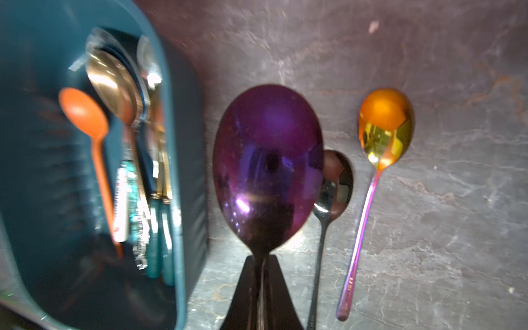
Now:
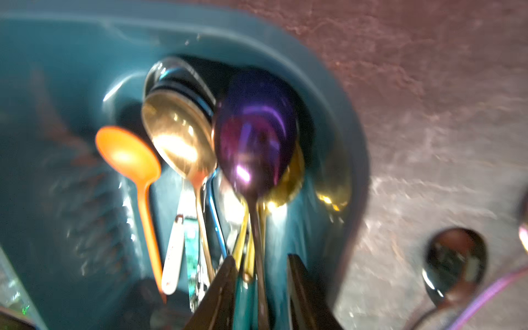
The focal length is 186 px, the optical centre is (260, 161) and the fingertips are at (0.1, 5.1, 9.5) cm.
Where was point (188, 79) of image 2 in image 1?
[113, 45]
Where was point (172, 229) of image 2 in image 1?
[118, 173]
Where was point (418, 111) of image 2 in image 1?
[269, 60]
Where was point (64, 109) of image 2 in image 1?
[40, 73]
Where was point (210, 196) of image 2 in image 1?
[141, 135]
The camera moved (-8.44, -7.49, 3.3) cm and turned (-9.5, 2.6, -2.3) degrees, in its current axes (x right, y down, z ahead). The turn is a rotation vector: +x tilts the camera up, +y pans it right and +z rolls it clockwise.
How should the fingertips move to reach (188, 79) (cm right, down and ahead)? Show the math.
Same point in image 1: (113, 45)
Lens distortion: small
With the camera's turn undone = (113, 45) rotated by (9.5, -2.6, 2.3) degrees = (83, -17)
Parallax in x = 83 - 188 = -105 px
Pixels from centre = 83 - 260 = -177 px
Depth = (focal length * move right - pixels from centre * move ahead) / parallax = (186 * (-8.44) - (-177) * 3.3) / (-105) = (-1569.84 - (-584.1)) / (-105) = -985.74 / (-105) = 9.4 cm
Right of the camera ≈ -3.7 cm
Down from the camera ≈ -3.8 cm
Offset = (right, down, depth) - fingertips = (-3.7, -3.8, 9.4) - (0.1, 5.1, 9.5) = (-3.8, -8.9, -0.1) cm
Would closing now pinch that exact spot? no
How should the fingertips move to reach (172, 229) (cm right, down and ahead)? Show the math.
Same point in image 1: (118, 173)
Lens distortion: small
With the camera's turn undone = (118, 173) rotated by (9.5, -2.6, 2.3) degrees = (104, 136)
Parallax in y = 136 - 229 = -93 px
Pixels from centre = 136 - 161 = -25 px
Depth = (focal length * move down - pixels from centre * move ahead) / parallax = (186 * (-7.49) - (-25) * 3.3) / (-93) = (-1393.14 - (-82.5)) / (-93) = -1310.64 / (-93) = 14.1 cm
Right of the camera ≈ -6.7 cm
Down from the camera ≈ 4.8 cm
Offset = (right, down, depth) - fingertips = (-6.7, 4.8, 14.1) - (0.1, 5.1, 9.5) = (-6.8, -0.3, 4.6) cm
Would closing now pinch that exact spot? no
